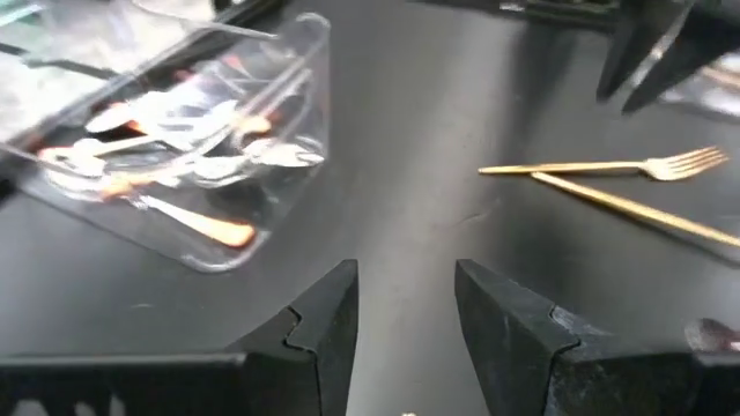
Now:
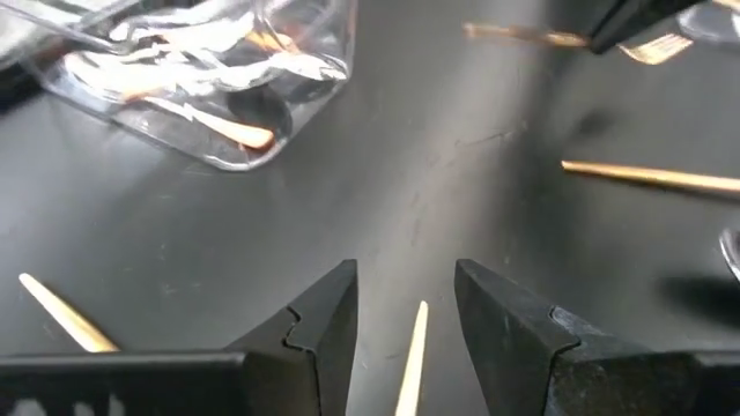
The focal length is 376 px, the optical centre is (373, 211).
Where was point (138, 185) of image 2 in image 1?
[114, 294]
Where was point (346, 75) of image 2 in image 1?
[322, 157]
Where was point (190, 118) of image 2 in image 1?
[168, 218]
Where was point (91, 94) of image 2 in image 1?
[67, 194]
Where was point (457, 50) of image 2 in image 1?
[429, 125]
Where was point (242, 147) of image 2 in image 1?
[220, 246]
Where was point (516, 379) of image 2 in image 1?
on the gripper
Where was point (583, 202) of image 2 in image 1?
[560, 285]
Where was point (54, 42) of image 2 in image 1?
[31, 140]
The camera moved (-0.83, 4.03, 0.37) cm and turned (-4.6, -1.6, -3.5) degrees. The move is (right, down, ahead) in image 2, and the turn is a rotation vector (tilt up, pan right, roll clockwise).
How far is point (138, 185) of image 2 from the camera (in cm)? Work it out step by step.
Same point in image 1: (114, 294)
Lens distortion: small
With the camera's turn undone = (114, 294) rotated by (4.6, 1.6, 3.5) degrees = (129, 247)
Disparity in y = 247 - 185 = 62 px
Pixels from centre = 247 - 211 = 36 px
Depth = (focal length * move down - pixels from centre * move ahead) / disparity = (376 * 4.03 - 36 * 0.37) / 62 = (1515.28 - 13.32) / 62 = 1501.96 / 62 = 24.2 cm
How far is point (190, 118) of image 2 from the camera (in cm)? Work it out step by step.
Same point in image 1: (168, 218)
Lens distortion: small
With the camera's turn undone = (168, 218) rotated by (4.6, 1.6, 3.5) degrees = (182, 176)
Disparity in y = 176 - 118 = 58 px
Pixels from centre = 176 - 211 = -35 px
Depth = (focal length * move down - pixels from centre * move ahead) / disparity = (376 * 4.03 - (-35) * 0.37) / 58 = (1515.28 - (-12.95)) / 58 = 1528.23 / 58 = 26.3 cm
